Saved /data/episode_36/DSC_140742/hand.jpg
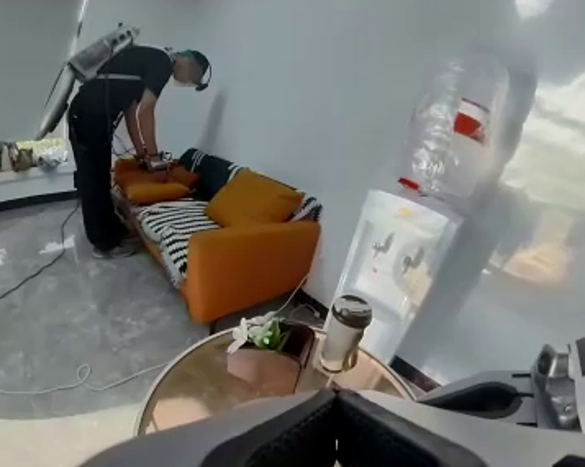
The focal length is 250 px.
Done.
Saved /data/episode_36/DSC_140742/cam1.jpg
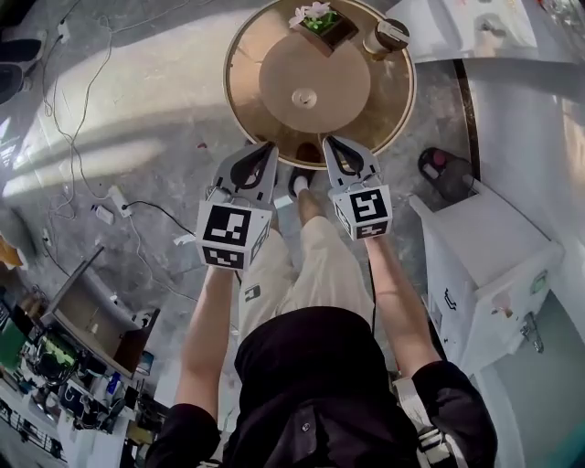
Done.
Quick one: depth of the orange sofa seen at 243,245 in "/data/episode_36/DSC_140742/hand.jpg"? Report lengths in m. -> 0.982
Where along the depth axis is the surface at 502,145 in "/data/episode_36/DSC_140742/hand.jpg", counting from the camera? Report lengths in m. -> 0.682
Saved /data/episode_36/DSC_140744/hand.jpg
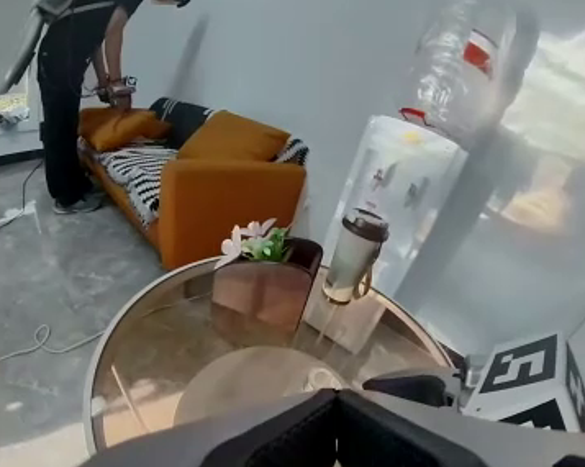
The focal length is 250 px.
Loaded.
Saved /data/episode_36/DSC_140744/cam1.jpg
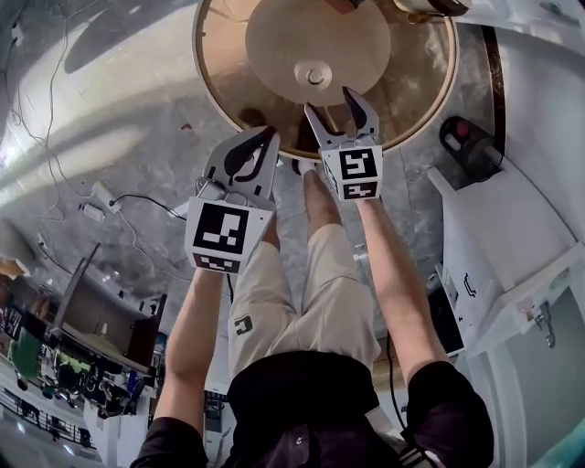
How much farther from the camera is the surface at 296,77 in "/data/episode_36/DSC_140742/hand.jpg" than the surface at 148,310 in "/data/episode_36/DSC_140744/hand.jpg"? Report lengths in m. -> 0.954
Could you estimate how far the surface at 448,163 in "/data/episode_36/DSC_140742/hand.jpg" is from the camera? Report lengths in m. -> 0.621
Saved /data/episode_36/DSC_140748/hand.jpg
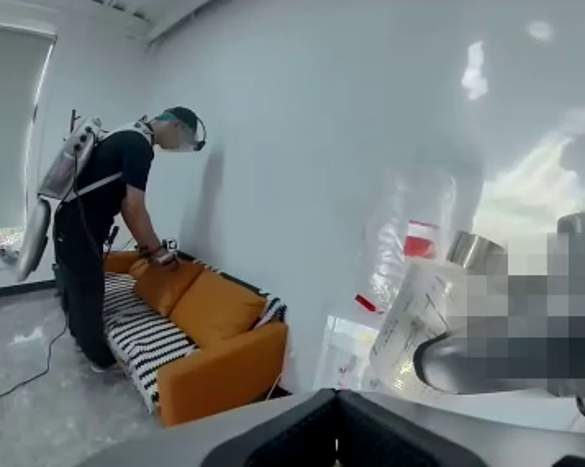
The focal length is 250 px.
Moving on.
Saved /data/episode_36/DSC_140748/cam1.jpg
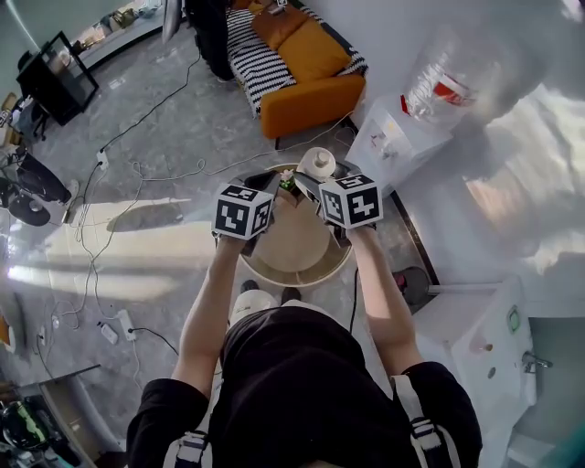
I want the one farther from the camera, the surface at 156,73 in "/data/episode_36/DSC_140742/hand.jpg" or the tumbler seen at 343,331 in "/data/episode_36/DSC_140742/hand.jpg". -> surface at 156,73 in "/data/episode_36/DSC_140742/hand.jpg"
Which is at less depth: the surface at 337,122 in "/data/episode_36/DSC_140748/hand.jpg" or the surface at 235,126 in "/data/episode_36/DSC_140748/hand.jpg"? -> surface at 337,122 in "/data/episode_36/DSC_140748/hand.jpg"
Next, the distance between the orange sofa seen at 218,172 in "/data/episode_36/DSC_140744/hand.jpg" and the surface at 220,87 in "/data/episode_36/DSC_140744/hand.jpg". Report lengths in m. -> 1.012
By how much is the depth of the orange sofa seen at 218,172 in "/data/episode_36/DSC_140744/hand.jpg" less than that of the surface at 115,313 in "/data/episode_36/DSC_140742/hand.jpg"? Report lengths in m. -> 0.264
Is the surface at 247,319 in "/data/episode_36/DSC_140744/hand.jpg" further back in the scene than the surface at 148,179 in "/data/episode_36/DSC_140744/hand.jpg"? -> No.
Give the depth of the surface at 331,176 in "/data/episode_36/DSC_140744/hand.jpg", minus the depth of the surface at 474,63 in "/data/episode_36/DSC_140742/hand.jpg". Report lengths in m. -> 0.604
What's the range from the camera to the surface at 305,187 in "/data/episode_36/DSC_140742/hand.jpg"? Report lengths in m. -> 1.365
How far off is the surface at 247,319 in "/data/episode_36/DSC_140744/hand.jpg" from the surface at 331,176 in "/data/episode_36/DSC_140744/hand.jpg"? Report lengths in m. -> 0.887
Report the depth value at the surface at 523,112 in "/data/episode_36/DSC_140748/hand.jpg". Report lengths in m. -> 0.630
